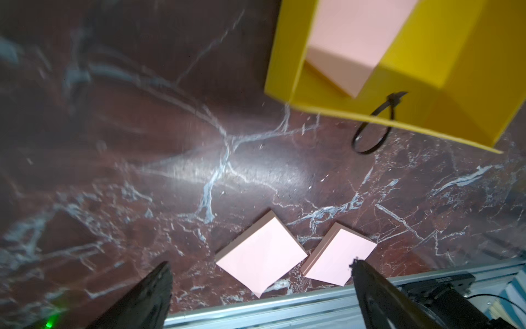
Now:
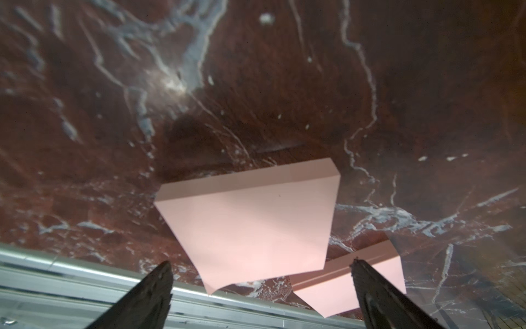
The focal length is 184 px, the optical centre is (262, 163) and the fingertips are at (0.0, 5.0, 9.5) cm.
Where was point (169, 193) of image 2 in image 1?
[218, 257]
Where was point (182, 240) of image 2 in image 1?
[232, 273]
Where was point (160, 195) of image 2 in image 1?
[216, 259]
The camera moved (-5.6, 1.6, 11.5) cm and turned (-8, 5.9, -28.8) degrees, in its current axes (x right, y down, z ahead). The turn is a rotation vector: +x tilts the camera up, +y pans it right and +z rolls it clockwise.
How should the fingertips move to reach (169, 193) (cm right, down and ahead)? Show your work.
Match in image 1: (218, 257)
Lens distortion: small
With the camera's turn undone = (218, 257) rotated by (8, -5.9, 28.8) degrees = (167, 194)
Parallax in x = 167 - 169 = -2 px, too small to triangulate
Estimated depth ≈ 7.6 cm
Right of the camera = (x - centre x) * depth / focal length = (169 - 262) * 7.6 / 184 = -3.8 cm
Down from the camera = (y - centre y) * depth / focal length = (193 - 163) * 7.6 / 184 = 1.2 cm
From the fingertips = (right, down, depth) - fingertips = (-3.8, 1.2, 7.6) - (0.0, 5.0, 9.5) = (-3.8, -3.8, -1.9) cm
Would the fingertips close on that exact spot? no
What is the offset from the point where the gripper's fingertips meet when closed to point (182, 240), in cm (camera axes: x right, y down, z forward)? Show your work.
Match in image 1: (232, 273)
Lens distortion: small, but non-square pixels can throw off triangulation
Estimated depth ≈ 8.8 cm
Right of the camera ≈ -3.8 cm
Down from the camera ≈ 3.4 cm
From the fingertips = (right, down, depth) - fingertips = (-3.8, 3.4, 8.8) - (0.0, 5.0, 9.5) = (-3.8, -1.6, -0.7) cm
Would the fingertips close on that exact spot? maybe
